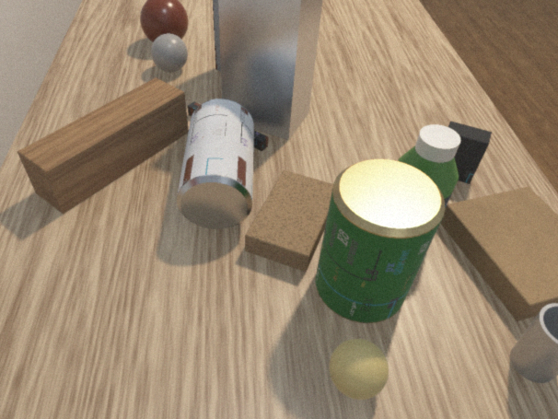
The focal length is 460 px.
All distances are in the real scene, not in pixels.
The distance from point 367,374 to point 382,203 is 0.110 m.
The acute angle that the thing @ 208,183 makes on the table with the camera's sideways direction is 89°.
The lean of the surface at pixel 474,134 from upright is 89°.
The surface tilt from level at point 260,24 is 90°.
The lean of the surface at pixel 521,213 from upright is 90°.
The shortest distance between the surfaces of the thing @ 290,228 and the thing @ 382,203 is 0.008 m.
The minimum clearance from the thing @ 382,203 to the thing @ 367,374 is 0.026 m.
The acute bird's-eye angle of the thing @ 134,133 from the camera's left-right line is 53°.
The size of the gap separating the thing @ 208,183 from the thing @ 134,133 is 0.026 m.
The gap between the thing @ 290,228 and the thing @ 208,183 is 0.006 m.
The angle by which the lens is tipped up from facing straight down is 45°.
